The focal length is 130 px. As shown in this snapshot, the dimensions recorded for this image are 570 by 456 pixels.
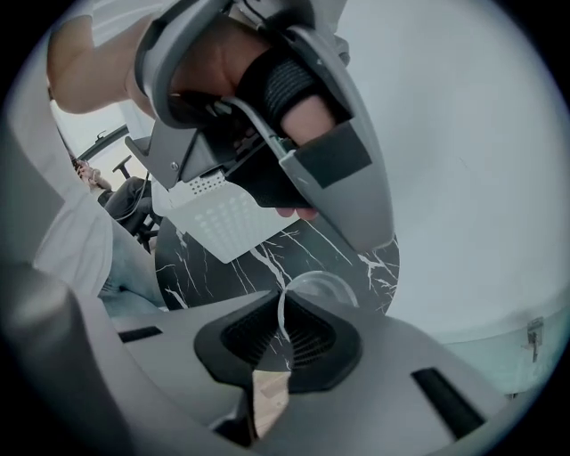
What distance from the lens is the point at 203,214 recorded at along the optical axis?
14.7 cm

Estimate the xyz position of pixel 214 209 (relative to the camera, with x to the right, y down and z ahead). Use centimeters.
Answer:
(-8.8, -2.1, 15.4)

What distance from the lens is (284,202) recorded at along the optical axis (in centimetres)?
11.2

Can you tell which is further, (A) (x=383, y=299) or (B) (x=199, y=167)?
(A) (x=383, y=299)

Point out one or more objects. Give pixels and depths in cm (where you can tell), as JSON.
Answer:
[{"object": "clear plastic cup", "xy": [326, 285]}, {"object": "black marble table", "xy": [355, 258], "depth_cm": 32.7}]

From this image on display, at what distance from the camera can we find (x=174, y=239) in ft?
1.03

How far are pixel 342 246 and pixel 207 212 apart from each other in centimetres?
32.4

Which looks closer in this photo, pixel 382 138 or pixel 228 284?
pixel 228 284

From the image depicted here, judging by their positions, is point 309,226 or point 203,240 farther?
point 309,226

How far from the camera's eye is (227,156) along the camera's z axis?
0.08 metres

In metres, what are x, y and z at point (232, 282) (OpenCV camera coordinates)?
(-0.117, 0.125, 0.274)

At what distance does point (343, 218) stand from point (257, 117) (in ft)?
0.20

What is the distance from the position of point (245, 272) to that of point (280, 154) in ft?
0.95

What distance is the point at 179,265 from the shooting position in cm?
27.7

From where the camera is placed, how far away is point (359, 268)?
312 mm

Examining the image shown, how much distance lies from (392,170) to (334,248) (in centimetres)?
37.6

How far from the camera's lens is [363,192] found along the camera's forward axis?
0.05 meters

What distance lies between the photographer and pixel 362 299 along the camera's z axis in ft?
0.88
